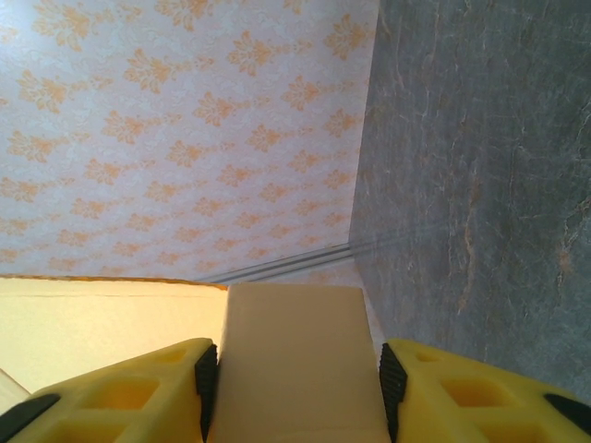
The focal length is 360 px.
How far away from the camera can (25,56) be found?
383 millimetres

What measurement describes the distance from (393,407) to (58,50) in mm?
471

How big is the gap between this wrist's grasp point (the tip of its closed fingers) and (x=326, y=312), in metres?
0.01

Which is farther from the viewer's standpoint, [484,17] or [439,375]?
[484,17]

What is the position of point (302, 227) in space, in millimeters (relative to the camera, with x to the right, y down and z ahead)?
(7, 20, 810)

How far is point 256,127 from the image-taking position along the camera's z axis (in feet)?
1.78

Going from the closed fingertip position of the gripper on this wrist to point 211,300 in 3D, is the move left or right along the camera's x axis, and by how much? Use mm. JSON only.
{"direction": "left", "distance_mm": 28}

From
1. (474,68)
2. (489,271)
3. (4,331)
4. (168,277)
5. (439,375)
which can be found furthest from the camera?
(168,277)

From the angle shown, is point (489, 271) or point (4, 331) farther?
point (489, 271)

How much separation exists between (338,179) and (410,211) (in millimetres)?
239

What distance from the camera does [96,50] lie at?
1.297 ft

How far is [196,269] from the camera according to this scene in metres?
0.84

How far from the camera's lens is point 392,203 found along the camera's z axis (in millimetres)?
531

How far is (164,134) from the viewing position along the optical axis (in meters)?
0.51

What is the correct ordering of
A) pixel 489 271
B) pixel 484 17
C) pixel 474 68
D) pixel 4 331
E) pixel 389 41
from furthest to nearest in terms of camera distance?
pixel 389 41 > pixel 489 271 > pixel 474 68 > pixel 484 17 > pixel 4 331

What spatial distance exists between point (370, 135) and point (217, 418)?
517 millimetres

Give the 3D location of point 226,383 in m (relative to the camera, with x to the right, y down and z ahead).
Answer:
(-0.017, 0.039, 0.086)

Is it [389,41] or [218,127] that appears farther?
[218,127]

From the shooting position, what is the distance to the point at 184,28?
399 millimetres

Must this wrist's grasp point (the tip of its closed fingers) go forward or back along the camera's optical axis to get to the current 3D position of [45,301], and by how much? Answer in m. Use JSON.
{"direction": "forward", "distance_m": 0.020}

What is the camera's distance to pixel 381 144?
51.7 centimetres

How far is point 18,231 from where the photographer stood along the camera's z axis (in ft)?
1.95

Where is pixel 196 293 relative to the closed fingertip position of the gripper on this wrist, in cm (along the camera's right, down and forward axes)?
(-3.2, -1.2, 1.8)

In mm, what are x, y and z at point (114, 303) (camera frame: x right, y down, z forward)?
(-59, 27, 115)

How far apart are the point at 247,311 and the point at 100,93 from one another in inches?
17.54

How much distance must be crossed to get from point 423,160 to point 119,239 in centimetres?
56.5

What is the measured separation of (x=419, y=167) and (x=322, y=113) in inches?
7.62
